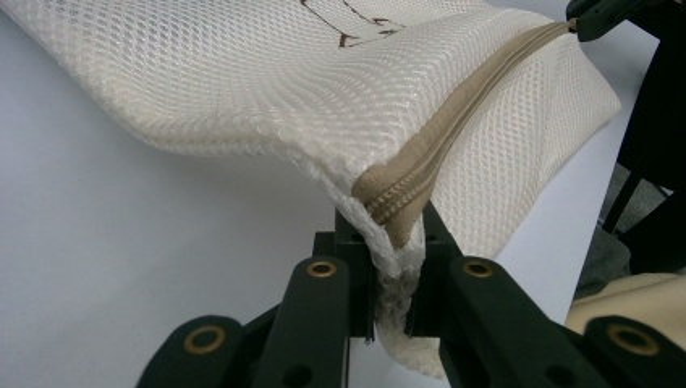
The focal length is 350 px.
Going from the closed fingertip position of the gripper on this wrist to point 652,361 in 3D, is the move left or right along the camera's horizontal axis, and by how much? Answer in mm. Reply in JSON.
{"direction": "right", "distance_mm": 34}

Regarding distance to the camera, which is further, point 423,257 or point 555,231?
point 555,231

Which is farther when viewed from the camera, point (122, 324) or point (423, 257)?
point (122, 324)

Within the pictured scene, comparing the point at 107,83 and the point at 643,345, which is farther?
the point at 107,83

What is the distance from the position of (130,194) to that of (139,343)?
2.12 inches

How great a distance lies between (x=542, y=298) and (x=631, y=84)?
0.274 m

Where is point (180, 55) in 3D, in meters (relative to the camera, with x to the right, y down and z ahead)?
(-0.063, -0.053, 0.134)

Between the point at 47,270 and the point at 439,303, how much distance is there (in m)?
0.118

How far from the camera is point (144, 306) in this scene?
0.111 meters

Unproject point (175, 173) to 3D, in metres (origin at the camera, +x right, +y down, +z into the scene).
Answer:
(-0.067, -0.008, 0.139)

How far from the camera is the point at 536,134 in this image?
167 mm

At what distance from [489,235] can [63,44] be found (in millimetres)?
153

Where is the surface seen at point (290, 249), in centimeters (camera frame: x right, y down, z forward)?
(-2.0, 2.1, 13.6)

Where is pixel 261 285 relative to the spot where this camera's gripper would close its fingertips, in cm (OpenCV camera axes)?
(-3.9, 2.5, 1.2)

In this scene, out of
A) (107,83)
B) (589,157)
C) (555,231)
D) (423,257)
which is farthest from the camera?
(589,157)

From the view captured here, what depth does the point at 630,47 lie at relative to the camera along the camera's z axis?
1.190ft

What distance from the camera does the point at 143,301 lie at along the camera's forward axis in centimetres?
11.2

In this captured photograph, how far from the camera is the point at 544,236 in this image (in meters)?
0.178

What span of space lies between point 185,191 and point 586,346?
131 millimetres

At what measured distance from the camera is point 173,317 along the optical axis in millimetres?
112

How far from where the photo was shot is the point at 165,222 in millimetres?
128

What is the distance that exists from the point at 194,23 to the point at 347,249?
0.416 feet

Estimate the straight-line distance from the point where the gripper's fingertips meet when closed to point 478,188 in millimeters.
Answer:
47

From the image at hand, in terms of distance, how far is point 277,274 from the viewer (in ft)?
0.426

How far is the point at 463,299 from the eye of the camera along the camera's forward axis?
0.061m

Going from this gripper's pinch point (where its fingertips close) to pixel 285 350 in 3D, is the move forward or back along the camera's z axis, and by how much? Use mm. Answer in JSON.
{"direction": "back", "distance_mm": 64}

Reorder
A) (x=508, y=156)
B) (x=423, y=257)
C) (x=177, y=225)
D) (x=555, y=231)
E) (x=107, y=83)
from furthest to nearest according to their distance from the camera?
(x=555, y=231)
(x=508, y=156)
(x=177, y=225)
(x=107, y=83)
(x=423, y=257)
